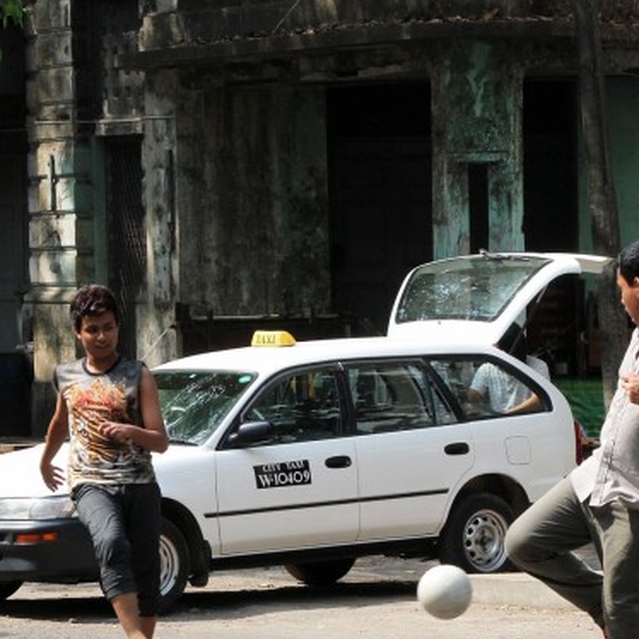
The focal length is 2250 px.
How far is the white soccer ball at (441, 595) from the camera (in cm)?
852.3
